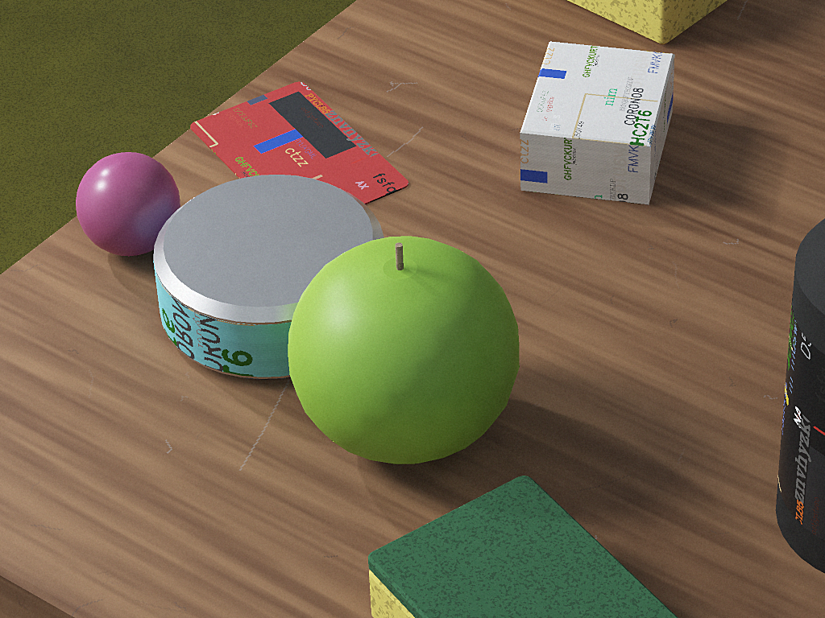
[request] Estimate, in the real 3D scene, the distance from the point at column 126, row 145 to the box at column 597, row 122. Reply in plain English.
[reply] It comes to 136.3 centimeters.
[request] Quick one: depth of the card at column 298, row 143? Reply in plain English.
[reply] 106.5 centimeters or so.
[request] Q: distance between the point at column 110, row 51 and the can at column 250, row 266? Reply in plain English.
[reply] ~153.4 centimeters
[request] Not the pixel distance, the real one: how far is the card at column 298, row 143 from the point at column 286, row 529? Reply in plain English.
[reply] Looks like 21.8 centimeters.
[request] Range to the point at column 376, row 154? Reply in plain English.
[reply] Looks like 105.8 centimeters.
